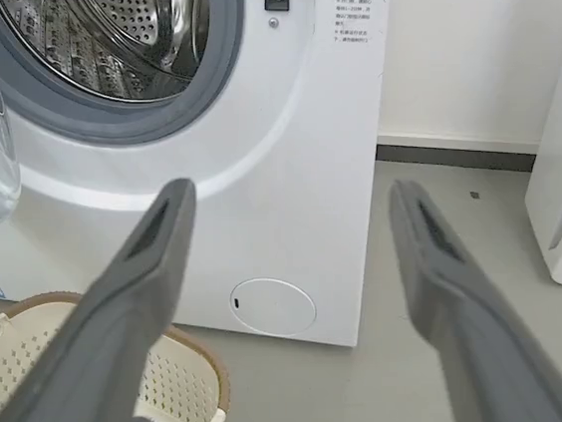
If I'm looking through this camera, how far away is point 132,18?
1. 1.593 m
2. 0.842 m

2. 0.842 m

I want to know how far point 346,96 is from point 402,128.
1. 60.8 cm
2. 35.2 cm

1. 60.8 cm

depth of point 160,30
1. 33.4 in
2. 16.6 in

1. 33.4 in

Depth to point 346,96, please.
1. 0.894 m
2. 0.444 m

2. 0.444 m

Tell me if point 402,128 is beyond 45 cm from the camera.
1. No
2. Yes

2. Yes

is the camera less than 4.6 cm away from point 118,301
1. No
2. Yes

1. No

